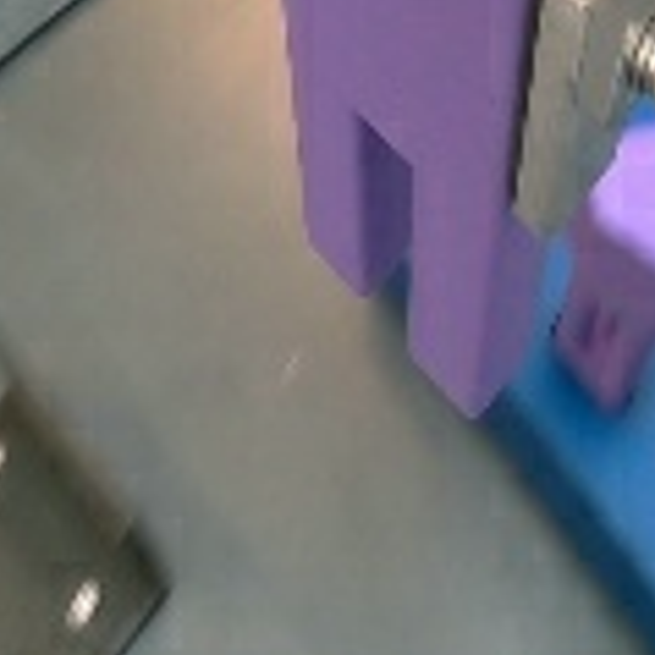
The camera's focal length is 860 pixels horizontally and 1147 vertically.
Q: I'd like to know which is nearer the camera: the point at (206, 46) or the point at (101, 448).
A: point at (101, 448)
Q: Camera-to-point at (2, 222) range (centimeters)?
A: 50.3
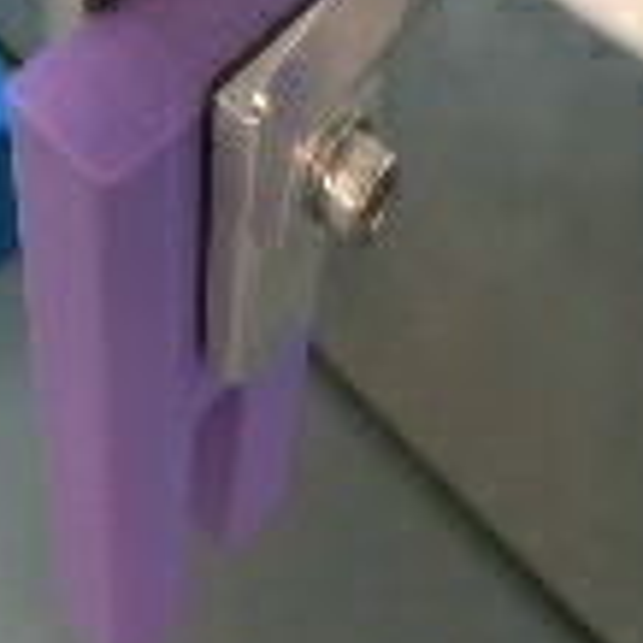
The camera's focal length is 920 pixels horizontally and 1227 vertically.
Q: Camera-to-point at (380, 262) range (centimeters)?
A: 34.5
